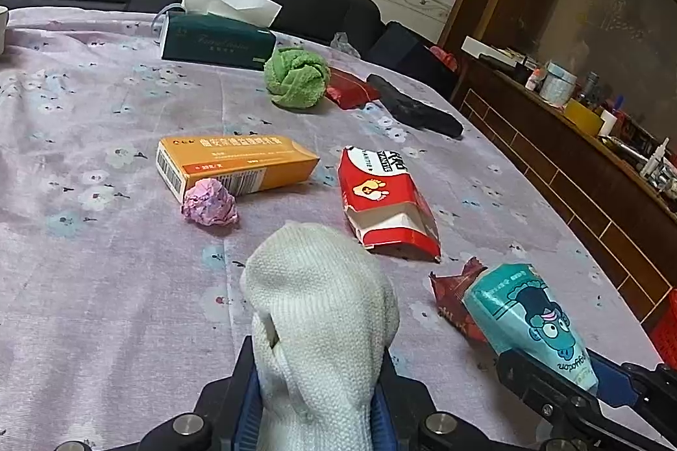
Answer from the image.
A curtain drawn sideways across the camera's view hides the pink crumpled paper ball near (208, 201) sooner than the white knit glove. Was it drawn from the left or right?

left

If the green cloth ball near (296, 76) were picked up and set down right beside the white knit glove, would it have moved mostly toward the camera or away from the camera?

toward the camera

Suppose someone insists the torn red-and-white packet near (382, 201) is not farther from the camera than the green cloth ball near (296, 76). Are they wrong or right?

right

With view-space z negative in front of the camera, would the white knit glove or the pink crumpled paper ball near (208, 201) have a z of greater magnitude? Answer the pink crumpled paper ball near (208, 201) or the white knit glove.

the pink crumpled paper ball

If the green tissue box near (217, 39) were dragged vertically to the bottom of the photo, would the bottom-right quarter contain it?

no

